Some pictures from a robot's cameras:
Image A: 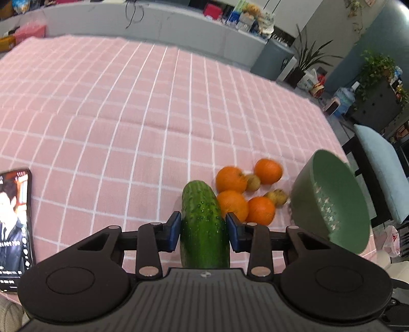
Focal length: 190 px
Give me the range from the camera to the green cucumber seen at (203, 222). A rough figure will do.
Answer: 12 centimetres
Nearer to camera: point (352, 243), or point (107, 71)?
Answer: point (352, 243)
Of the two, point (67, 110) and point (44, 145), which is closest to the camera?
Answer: point (44, 145)
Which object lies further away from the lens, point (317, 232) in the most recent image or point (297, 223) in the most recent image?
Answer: point (297, 223) in the most recent image
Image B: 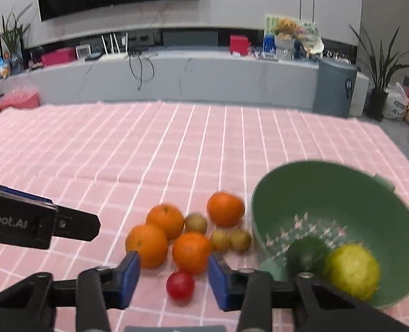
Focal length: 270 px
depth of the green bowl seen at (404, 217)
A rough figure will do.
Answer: 24 centimetres
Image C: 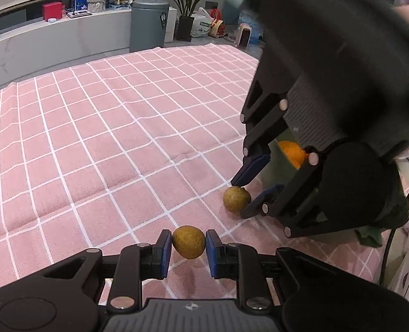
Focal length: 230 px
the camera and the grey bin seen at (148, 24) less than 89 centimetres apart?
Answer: no
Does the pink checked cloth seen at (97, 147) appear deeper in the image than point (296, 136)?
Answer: yes
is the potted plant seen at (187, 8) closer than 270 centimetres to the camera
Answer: yes
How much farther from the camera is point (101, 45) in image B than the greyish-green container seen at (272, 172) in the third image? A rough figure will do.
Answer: 164 centimetres
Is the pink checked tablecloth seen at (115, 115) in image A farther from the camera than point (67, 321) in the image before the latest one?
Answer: yes
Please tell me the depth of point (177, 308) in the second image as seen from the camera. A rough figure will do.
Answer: 24 centimetres
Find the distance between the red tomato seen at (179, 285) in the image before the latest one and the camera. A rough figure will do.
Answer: 24 centimetres
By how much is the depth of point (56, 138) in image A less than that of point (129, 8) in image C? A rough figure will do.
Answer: 112 centimetres
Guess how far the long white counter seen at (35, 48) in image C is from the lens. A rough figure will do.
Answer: 102 centimetres
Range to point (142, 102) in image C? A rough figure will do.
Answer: 33 centimetres
